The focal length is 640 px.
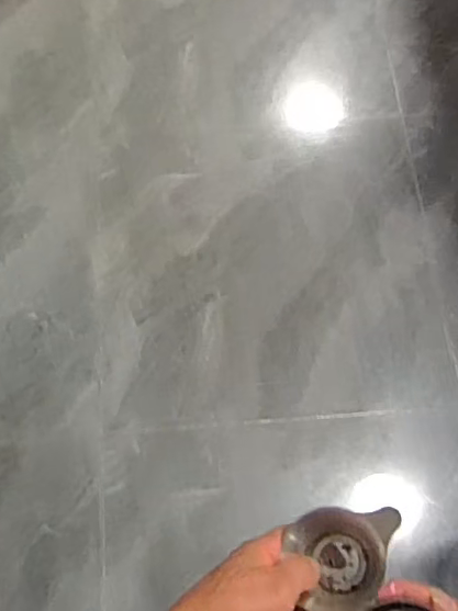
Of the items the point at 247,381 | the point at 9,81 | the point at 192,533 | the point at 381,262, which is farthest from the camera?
the point at 9,81

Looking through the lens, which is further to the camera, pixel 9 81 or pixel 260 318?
pixel 9 81

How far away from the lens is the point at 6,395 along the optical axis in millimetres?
1427

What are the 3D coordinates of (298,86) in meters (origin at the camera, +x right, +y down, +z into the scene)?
(0.197, -0.626, 1.902)

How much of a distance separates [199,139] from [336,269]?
49.9cm

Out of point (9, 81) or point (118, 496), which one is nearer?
point (118, 496)

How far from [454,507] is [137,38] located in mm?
1512

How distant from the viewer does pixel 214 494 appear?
1351 millimetres

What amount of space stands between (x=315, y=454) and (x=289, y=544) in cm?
97.0

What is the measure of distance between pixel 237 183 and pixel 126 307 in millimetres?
434

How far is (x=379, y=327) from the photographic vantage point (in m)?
1.540

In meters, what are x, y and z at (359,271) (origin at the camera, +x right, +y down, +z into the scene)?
(0.324, -0.082, 1.607)

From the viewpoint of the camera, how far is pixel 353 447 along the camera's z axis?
1.400 metres

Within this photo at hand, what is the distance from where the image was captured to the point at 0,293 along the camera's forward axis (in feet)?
5.035

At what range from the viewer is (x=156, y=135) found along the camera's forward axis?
67.94 inches

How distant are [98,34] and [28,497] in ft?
4.348

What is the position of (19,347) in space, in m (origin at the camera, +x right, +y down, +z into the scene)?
(-0.492, 0.099, 1.480)

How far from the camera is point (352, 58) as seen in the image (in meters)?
1.930

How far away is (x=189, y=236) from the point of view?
5.274ft

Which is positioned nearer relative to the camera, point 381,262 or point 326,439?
point 326,439

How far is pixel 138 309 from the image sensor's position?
1.527m

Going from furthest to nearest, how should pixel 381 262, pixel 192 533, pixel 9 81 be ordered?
pixel 9 81, pixel 381 262, pixel 192 533

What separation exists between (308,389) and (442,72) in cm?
110.6
